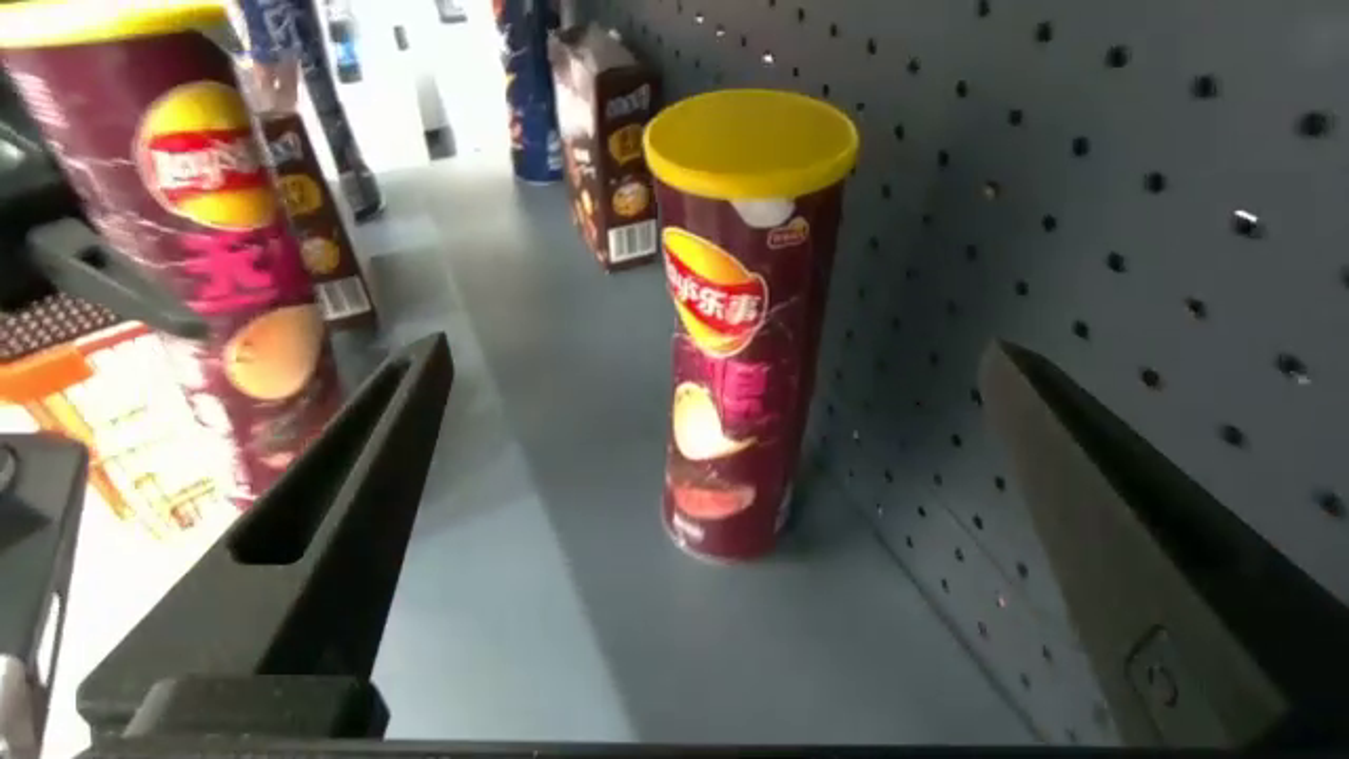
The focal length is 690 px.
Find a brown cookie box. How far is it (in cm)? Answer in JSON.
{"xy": [344, 302], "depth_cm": 46.7}
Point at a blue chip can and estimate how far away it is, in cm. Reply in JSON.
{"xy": [521, 51], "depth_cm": 55.5}
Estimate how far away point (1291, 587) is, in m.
0.073
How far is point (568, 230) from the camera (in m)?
0.577
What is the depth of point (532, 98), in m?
0.578
